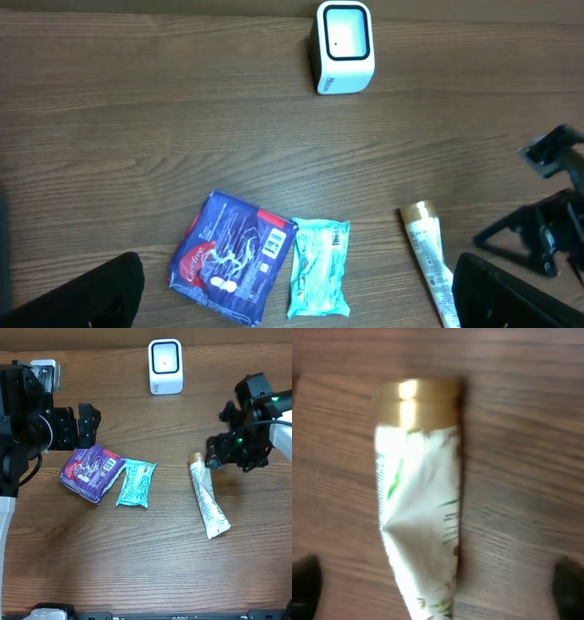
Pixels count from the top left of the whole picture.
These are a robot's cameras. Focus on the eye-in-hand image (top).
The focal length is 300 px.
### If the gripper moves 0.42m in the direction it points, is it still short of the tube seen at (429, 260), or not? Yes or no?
No.

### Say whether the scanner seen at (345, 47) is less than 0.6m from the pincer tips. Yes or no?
Yes.

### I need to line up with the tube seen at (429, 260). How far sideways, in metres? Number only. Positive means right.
0.191

